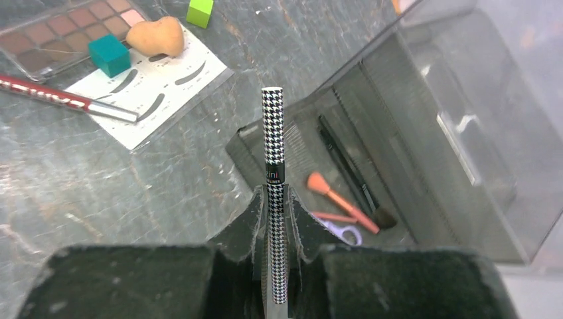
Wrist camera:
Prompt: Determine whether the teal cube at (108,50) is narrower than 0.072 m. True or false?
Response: True

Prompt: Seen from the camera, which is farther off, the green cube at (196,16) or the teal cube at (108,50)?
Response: Probably the green cube.

